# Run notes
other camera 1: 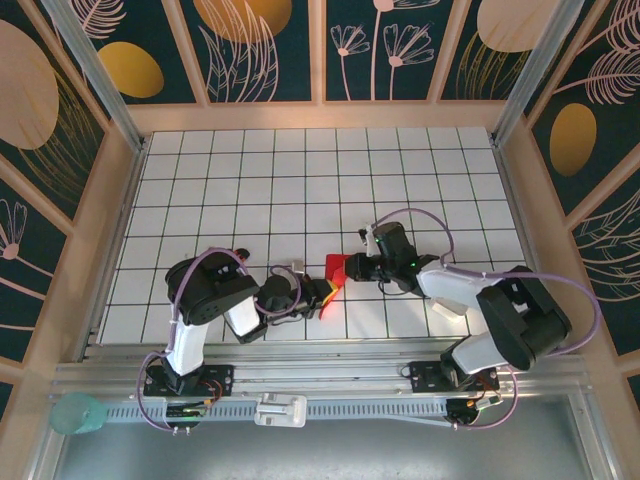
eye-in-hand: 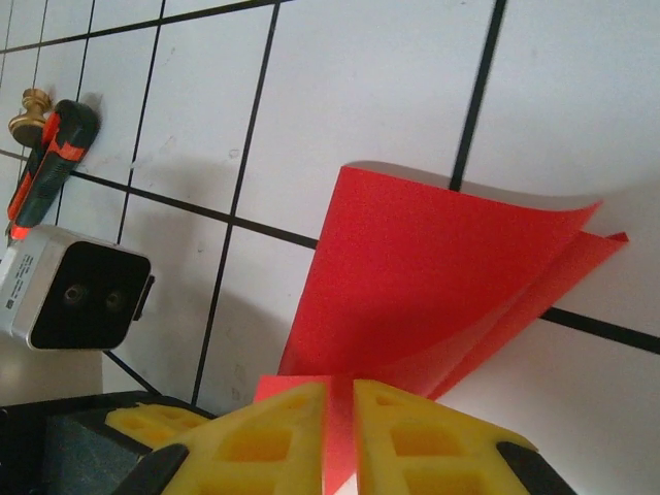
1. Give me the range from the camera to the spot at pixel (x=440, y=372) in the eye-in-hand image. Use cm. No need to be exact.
12 centimeters
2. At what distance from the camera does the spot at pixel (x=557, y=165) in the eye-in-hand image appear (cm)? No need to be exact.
11 centimeters
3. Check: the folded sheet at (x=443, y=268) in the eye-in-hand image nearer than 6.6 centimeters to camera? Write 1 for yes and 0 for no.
0
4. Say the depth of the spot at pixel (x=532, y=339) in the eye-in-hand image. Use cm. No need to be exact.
11 centimeters
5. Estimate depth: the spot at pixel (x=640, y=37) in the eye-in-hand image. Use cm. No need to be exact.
10 centimeters
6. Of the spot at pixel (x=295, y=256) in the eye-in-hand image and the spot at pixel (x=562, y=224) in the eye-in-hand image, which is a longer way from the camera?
The spot at pixel (x=295, y=256) in the eye-in-hand image
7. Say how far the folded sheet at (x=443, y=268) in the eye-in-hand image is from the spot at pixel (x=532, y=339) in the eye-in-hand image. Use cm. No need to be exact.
3 centimeters
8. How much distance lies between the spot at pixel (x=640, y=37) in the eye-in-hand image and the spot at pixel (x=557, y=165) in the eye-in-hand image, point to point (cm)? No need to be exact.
3 centimeters
